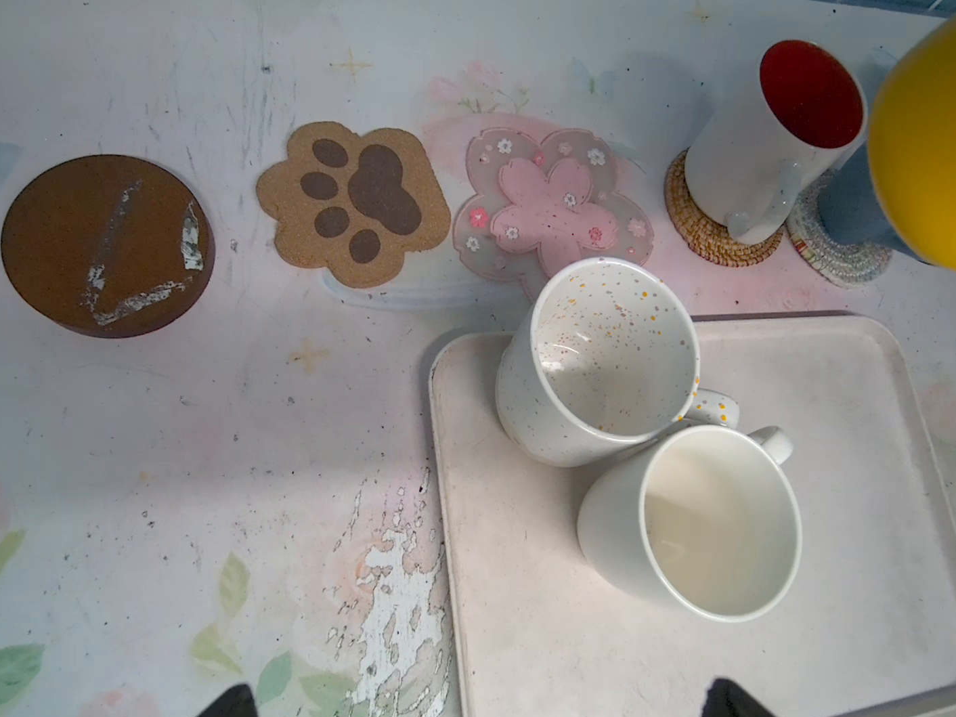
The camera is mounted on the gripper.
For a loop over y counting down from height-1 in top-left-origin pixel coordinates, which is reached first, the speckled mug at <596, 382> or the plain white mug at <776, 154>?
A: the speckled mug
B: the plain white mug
A: the speckled mug
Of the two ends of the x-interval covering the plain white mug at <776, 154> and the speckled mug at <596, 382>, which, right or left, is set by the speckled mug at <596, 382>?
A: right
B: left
B: left
